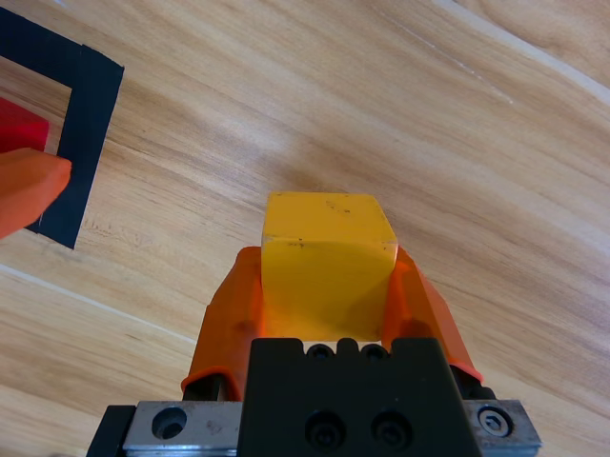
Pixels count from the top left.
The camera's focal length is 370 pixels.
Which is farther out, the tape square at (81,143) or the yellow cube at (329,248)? the tape square
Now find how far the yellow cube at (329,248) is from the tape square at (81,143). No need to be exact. roughly 144 mm
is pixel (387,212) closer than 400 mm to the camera yep
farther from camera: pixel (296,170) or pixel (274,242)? pixel (296,170)
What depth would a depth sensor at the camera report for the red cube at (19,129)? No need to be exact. roughly 163 mm
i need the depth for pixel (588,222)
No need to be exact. roughly 193 mm
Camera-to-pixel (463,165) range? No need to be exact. roughly 183 mm
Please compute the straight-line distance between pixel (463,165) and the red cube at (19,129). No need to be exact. roughly 205 mm
